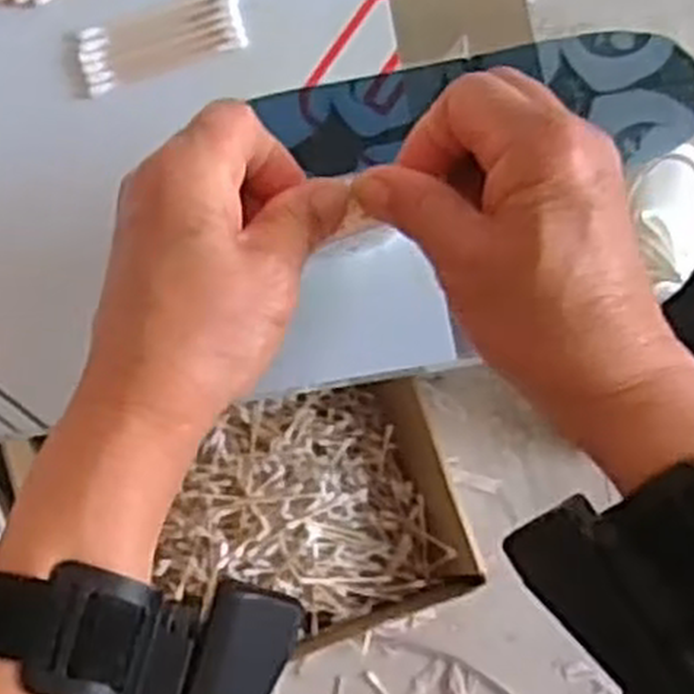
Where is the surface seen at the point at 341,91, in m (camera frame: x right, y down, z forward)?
(-0.003, -0.109, 0.439)

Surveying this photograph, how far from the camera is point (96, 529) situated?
288mm

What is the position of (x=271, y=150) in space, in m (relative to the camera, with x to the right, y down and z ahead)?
(-0.026, -0.067, 0.352)

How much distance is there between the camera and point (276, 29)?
439mm

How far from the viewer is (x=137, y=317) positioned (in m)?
0.30

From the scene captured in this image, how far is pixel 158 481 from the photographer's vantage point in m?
0.30

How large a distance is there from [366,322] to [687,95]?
0.534 feet

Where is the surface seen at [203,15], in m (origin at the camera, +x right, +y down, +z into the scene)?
(-0.062, -0.143, 0.436)

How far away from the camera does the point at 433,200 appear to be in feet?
1.11

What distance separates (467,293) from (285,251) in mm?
58

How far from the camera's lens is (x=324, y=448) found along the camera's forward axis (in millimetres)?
827

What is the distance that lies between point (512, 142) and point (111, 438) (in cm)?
14.7

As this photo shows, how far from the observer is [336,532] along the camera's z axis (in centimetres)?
81.9

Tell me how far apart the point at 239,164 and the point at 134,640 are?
0.15 meters

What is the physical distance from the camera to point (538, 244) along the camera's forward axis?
0.31 meters

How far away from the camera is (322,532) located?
32.14 inches

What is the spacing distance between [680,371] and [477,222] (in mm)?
73

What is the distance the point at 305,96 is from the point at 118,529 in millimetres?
220
